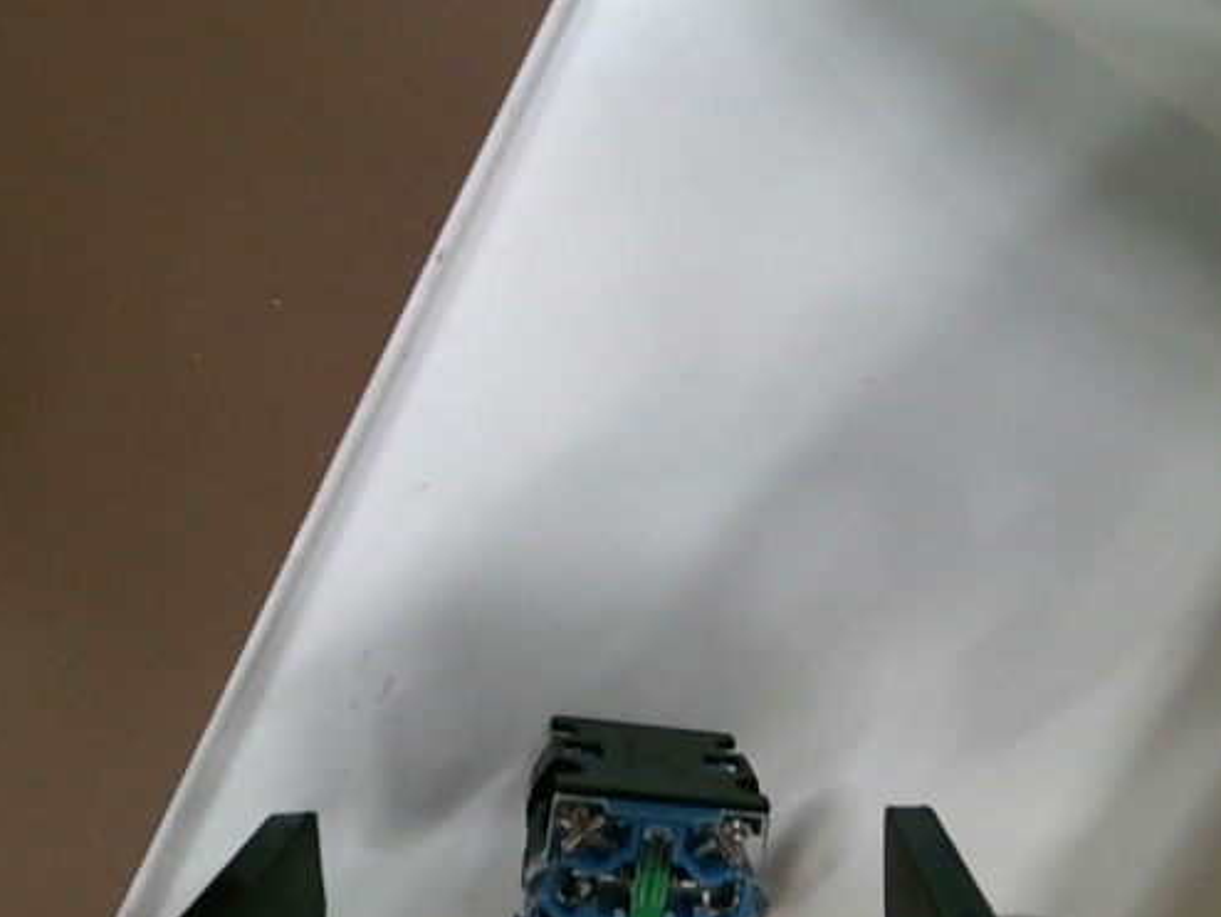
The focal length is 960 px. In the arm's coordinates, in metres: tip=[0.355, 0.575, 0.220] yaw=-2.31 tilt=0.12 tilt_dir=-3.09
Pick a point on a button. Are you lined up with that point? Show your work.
Button: pixel (646, 908)
Where the gripper would land: (603, 824)
Offset right in the picture ≈ 0.006 m
Offset up in the picture ≈ -0.002 m
Picture right, in the arm's axes = (cos(yaw), sin(yaw)) = (cos(-2.31), sin(-2.31)) = (-0.674, -0.739)
Picture up, in the arm's axes = (-sin(yaw), cos(yaw)) = (0.739, -0.674)
Move = offset right × picture right + offset up × picture up = 0.006 × (-0.674, -0.739) + (-0.002) × (0.739, -0.674) = (-0.006, -0.003) m
Goal = tip + move = (0.355, 0.575) + (-0.006, -0.003) = (0.349, 0.572) m
Distance to move = √((-0.006)² + (-0.003)²) = 0.007 m
Lined up (within 0.02 m)? 0.007 < 0.02, so yes
